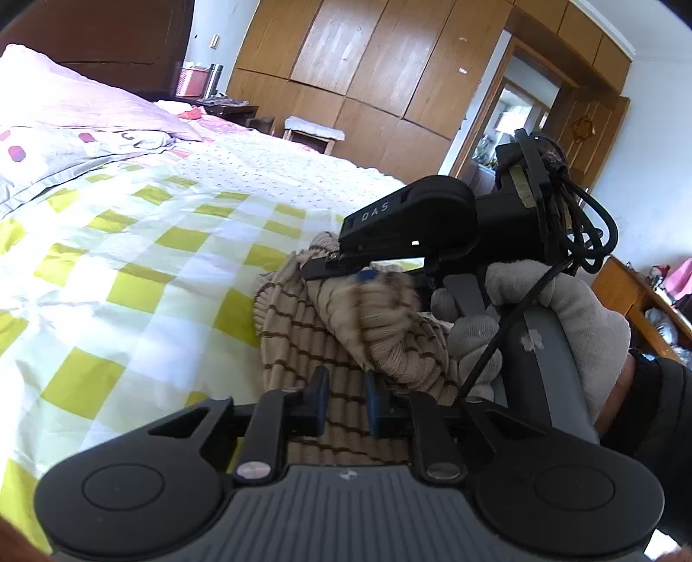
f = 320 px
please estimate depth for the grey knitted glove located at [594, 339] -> Around 11.9cm
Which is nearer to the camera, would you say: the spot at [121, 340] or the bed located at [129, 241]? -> The spot at [121, 340]
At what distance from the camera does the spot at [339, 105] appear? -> Around 191.9cm
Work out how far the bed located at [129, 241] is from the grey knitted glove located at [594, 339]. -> Around 41.5cm
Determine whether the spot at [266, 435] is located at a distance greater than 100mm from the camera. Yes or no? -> No
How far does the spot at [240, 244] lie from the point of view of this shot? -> Around 38.1cm
